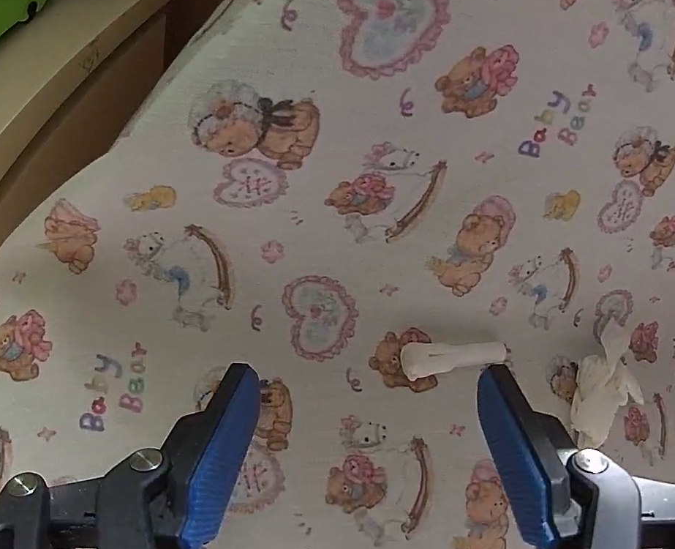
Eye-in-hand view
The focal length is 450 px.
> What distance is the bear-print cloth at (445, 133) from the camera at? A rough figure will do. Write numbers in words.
One hundred forty-eight millimetres.
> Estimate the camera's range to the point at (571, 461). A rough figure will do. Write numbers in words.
Seventy millimetres.
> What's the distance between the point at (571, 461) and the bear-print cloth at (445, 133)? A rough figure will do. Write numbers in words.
One hundred fifteen millimetres.
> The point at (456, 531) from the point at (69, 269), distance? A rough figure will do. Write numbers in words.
One hundred ninety-three millimetres.
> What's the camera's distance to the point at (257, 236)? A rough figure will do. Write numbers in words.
One hundred seventy-five millimetres.
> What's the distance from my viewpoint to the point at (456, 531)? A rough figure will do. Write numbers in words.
One hundred fifty-eight millimetres.
